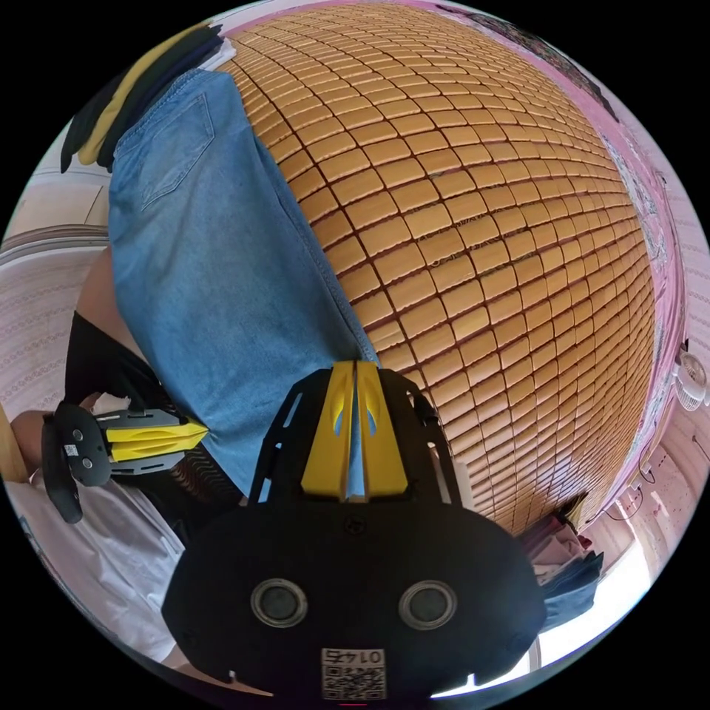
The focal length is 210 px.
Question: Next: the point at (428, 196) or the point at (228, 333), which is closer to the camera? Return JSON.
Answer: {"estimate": "point at (428, 196)"}

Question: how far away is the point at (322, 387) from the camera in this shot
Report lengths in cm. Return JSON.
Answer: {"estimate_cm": 9.7}

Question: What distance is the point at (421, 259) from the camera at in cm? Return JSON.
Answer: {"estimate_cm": 14.1}

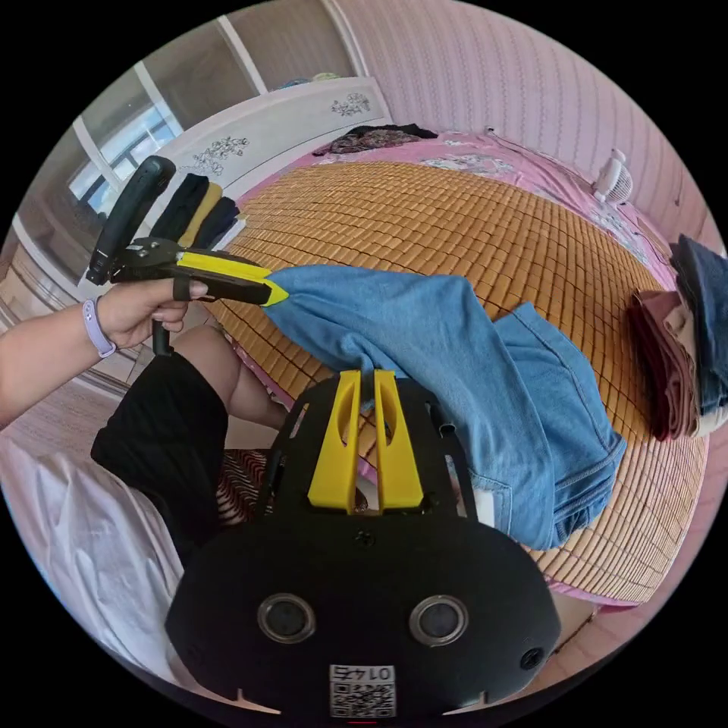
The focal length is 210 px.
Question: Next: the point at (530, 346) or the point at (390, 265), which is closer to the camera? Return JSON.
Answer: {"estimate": "point at (530, 346)"}

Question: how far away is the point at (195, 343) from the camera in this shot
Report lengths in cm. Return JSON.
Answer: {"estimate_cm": 32.6}

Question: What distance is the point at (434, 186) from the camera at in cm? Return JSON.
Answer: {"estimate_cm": 42.8}

